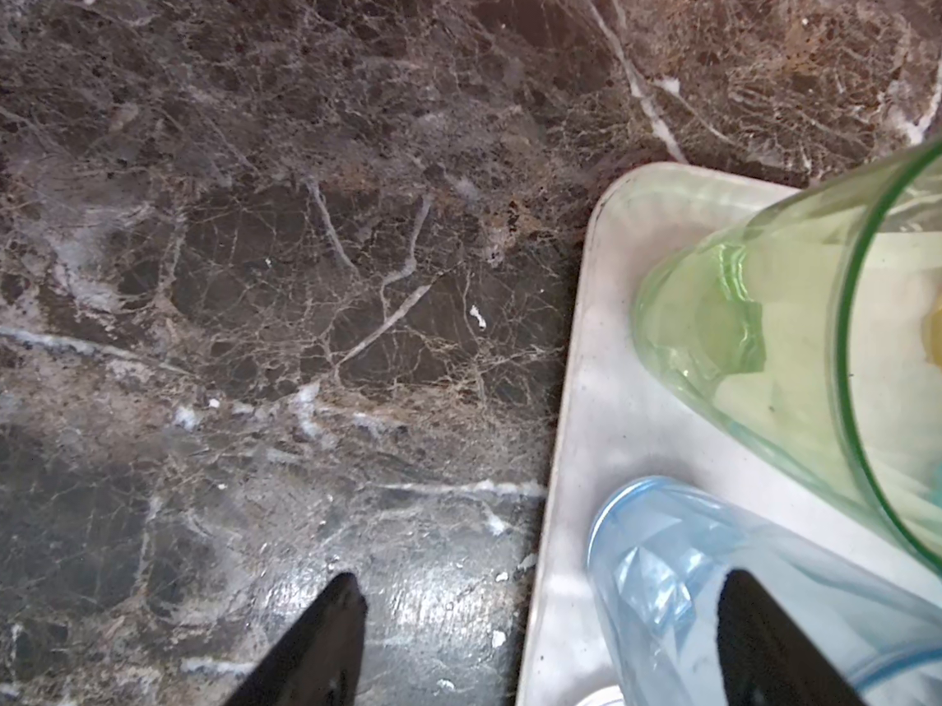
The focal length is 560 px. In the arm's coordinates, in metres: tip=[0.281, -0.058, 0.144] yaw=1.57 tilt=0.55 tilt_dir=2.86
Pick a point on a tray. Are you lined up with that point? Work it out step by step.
Tray: pixel (626, 429)
Where the gripper would land: (476, 438)
Error right in the image ≈ 0.063 m
Error up in the image ≈ 0.002 m
Image right, in the arm's axes = (cos(yaw), sin(yaw)) = (cos(1.57), sin(1.57)) = (0.001, 1.000)
Image up, in the arm's axes = (-sin(yaw), cos(yaw)) = (-1.000, 0.001)
Move = error right · image right + error up · image up = 0.063 · (0.001, 1.000) + 0.002 · (-1.000, 0.001) = (-0.002, 0.063) m
New position = tip + move = (0.281, -0.058) + (-0.002, 0.063) = (0.279, 0.005) m
Distance to move = √((-0.002)² + 0.063²) = 0.063 m
Lined up (within 0.02 m)? 0.063 ≥ 0.02, so no
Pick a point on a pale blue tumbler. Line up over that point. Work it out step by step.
Pale blue tumbler: pixel (933, 656)
Where the gripper would land: (476, 438)
Error right in the image ≈ 0.070 m
Error up in the image ≈ -0.010 m
Image right, in the arm's axes = (cos(yaw), sin(yaw)) = (cos(1.57), sin(1.57)) = (0.001, 1.000)
Image up, in the arm's axes = (-sin(yaw), cos(yaw)) = (-1.000, 0.001)
Move = error right · image right + error up · image up = 0.070 · (0.001, 1.000) + (-0.010) · (-1.000, 0.001) = (0.010, 0.070) m
New position = tip + move = (0.281, -0.058) + (0.010, 0.070) = (0.291, 0.012) m
Distance to move = √(0.010² + 0.070²) = 0.071 m
Already lined up (within 0.02 m)? 0.071 ≥ 0.02, so no
